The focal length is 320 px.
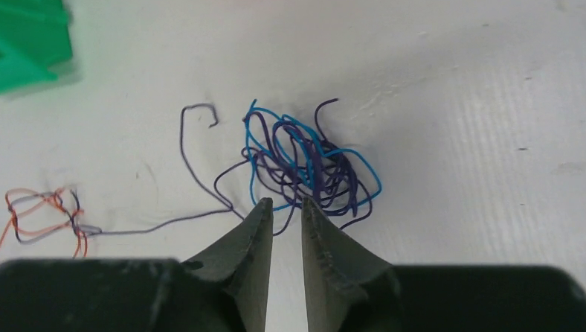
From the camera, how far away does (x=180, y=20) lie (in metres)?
0.240

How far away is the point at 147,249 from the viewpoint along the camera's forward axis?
291 mm

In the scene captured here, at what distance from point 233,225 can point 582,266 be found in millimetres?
220

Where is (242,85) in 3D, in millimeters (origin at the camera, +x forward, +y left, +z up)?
(231, 38, 59)

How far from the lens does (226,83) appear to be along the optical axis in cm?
23.5

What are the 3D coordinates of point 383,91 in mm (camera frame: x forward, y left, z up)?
(196, -55, 46)

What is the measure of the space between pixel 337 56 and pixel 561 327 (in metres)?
0.194

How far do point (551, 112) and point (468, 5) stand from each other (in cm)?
7.2

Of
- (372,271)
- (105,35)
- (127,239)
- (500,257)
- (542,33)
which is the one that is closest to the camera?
(372,271)

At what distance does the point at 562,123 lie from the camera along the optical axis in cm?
16.7

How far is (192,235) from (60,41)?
8.09 inches

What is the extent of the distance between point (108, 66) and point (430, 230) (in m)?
0.287

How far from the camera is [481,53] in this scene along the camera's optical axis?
0.175 m

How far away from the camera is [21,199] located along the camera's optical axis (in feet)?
1.135

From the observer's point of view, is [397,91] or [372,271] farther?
[397,91]

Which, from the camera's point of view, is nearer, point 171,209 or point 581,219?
point 581,219

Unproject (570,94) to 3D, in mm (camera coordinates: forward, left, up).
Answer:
(164, -142, 36)

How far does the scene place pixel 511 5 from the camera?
16.7 cm

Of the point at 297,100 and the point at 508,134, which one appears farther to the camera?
the point at 297,100

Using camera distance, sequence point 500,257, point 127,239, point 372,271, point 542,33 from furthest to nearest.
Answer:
point 127,239 > point 500,257 > point 542,33 > point 372,271

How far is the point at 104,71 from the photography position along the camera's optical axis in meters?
0.275

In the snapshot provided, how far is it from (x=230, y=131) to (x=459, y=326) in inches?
8.84

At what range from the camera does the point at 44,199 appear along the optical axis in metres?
0.331
